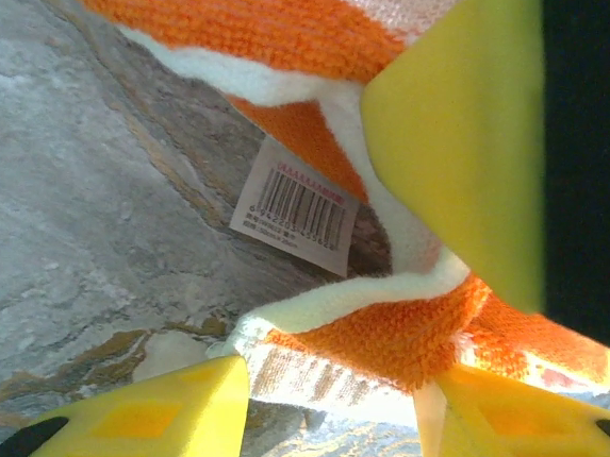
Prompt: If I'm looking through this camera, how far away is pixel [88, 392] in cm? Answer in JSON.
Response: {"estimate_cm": 8.8}

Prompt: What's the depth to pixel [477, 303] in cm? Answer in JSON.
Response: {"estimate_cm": 8.1}

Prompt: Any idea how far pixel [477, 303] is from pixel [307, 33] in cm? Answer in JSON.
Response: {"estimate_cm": 5.9}

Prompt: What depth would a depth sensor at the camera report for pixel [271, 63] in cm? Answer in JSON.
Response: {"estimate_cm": 6.1}

